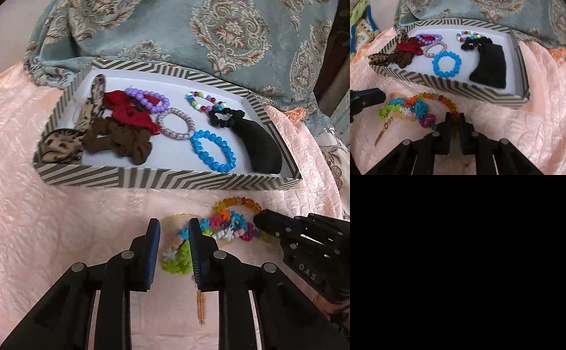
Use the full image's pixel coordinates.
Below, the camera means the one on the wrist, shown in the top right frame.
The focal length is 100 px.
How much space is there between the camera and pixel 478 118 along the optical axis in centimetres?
11.7

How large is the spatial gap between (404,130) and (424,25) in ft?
1.080

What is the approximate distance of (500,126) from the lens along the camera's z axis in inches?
4.29

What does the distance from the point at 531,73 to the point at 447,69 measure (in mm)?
165

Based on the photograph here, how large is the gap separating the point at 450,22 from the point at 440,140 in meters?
0.306

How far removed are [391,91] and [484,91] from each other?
0.159 m

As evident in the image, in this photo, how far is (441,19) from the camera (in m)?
0.245

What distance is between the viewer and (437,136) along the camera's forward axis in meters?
0.072

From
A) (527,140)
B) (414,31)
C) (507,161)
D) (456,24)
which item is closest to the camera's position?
(507,161)

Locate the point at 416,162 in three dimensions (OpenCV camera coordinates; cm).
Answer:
(-2.6, 4.9, 4.4)

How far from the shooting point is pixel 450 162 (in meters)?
0.083

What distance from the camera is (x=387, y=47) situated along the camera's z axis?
0.664 ft

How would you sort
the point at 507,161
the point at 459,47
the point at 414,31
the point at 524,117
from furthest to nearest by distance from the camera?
the point at 414,31, the point at 459,47, the point at 524,117, the point at 507,161

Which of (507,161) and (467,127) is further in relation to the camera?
(467,127)

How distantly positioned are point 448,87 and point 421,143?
7.9 cm

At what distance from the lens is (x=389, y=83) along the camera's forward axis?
0.516 feet

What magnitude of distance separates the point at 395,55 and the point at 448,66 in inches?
4.96

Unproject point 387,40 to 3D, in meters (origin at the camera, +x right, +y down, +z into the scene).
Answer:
(-0.318, -0.222, 0.306)

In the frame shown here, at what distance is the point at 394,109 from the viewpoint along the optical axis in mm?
123

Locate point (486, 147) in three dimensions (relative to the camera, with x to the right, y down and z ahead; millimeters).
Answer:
(23, 46, 61)

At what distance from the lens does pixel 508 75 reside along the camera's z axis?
155mm

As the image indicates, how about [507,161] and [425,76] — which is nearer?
[507,161]

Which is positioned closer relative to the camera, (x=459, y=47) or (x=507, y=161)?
(x=507, y=161)
